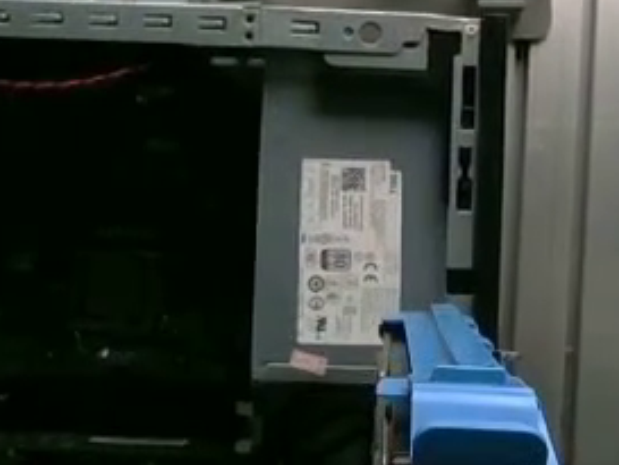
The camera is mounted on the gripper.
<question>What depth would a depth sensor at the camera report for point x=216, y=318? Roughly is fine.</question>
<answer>52 cm</answer>
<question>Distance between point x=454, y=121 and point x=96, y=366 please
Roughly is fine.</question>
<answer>27 cm</answer>
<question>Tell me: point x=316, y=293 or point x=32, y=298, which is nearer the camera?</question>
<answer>Point x=316, y=293</answer>
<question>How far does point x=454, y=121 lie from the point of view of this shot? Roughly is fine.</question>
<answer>37 cm</answer>
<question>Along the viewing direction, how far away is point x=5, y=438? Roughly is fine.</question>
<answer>52 cm</answer>
